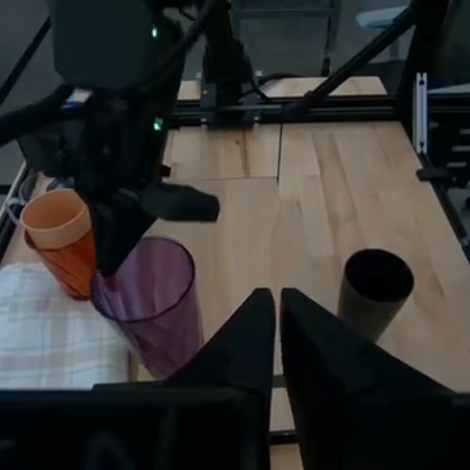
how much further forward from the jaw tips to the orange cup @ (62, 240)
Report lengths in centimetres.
36.1 cm.

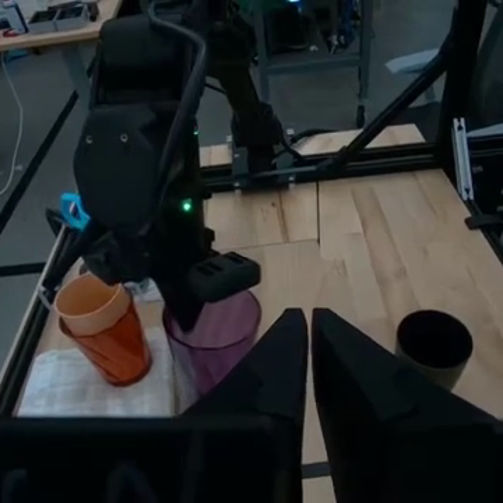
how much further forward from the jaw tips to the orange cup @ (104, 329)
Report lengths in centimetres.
35.1 cm.

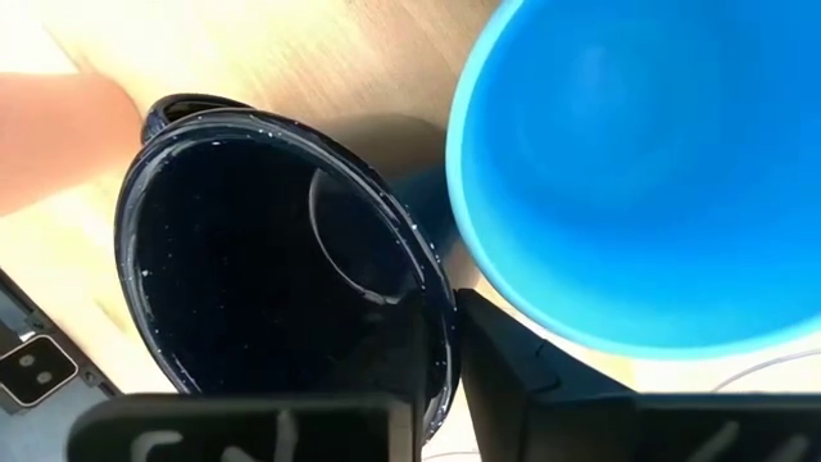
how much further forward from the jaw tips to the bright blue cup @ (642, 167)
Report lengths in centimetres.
4.9 cm.

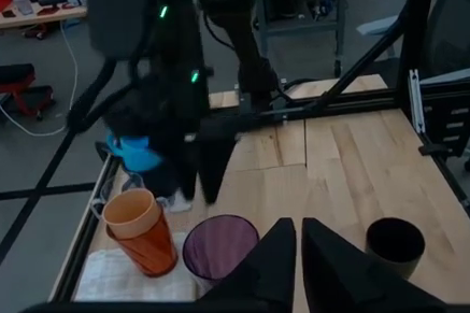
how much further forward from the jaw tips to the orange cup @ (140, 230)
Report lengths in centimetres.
35.0 cm.

